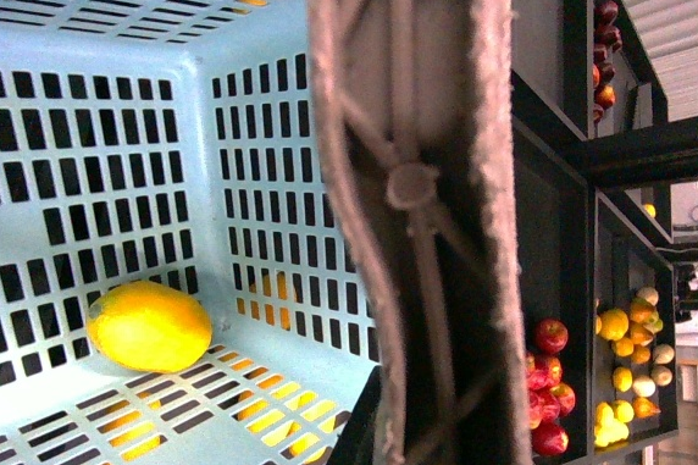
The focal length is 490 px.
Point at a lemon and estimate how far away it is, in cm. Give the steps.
Position in the image: (148, 326)
Endpoints: (90, 308), (208, 347)
Span in pixels = √((208 − 90)² + (347 − 308)²) = 124 px
Real span ≈ 7.2 cm
Distance = focal length × real span ÷ span in pixels = 490 × 7.2 ÷ 124 = 28.5 cm
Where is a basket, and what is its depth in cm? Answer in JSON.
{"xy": [97, 138], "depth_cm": 28.4}
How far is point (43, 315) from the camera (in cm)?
28.5
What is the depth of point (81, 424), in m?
0.28
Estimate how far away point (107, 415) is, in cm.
28.4
